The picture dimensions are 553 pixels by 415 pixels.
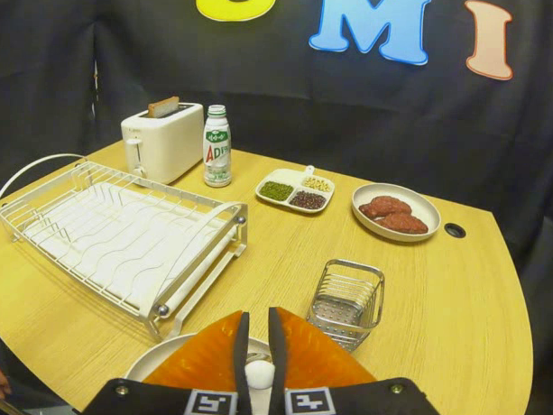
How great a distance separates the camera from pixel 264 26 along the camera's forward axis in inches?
27.96

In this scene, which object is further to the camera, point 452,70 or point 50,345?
point 452,70

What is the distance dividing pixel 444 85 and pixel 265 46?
21.42 inches

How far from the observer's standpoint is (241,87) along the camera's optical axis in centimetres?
83.6

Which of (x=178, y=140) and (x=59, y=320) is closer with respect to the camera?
(x=59, y=320)

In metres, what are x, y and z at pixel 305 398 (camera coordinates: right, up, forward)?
(0.009, -0.063, 0.068)

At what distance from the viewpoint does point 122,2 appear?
0.681m

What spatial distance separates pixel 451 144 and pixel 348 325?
2.543 ft

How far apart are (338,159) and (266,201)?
383 mm

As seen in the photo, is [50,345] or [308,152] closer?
[50,345]

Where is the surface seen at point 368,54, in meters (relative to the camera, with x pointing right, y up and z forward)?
(0.267, 0.492, 0.702)

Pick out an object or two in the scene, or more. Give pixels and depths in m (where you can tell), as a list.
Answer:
- bowl [396, 212]: 0.598 m
- bottle [217, 146]: 0.603 m
- wire basket [347, 302]
- spoon [260, 374]
- white toaster [161, 140]: 0.569 m
- plate [156, 358]

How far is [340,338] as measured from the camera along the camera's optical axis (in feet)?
0.949

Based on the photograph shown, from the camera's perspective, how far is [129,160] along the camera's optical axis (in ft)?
1.919

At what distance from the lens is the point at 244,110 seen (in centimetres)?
87.8

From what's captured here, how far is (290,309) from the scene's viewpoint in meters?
0.381

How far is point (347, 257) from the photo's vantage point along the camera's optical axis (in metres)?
0.494
